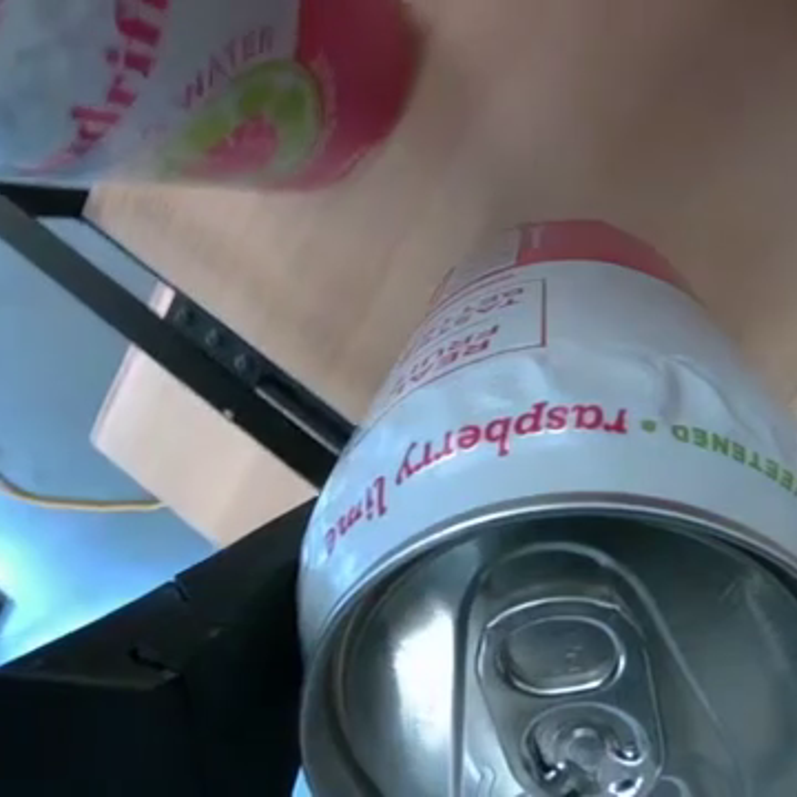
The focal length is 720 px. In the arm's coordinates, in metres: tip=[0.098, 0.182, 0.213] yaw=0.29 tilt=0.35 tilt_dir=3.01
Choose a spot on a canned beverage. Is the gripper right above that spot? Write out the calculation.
Canned beverage: pixel (592, 605)
Where the gripper would land: (566, 529)
Offset right in the image ≈ 0.011 m
Offset up in the image ≈ 0.007 m (measured parallel to the ground, though from here the point appears below the landing spot)
Image right, in the arm's axes = (cos(yaw), sin(yaw)) = (cos(0.29), sin(0.29)) = (0.958, 0.286)
Image up, in the arm's axes = (-sin(yaw), cos(yaw)) = (-0.286, 0.958)
Move = offset right × image right + offset up × image up = 0.011 × (0.958, 0.286) + 0.007 × (-0.286, 0.958) = (0.009, 0.010) m
Goal = tip + move = (0.098, 0.182) + (0.009, 0.010) = (0.107, 0.192) m
Length of the move = √(0.009² + 0.010²) = 0.013 m
Lined up (within 0.02 m)? 0.013 < 0.02, so yes
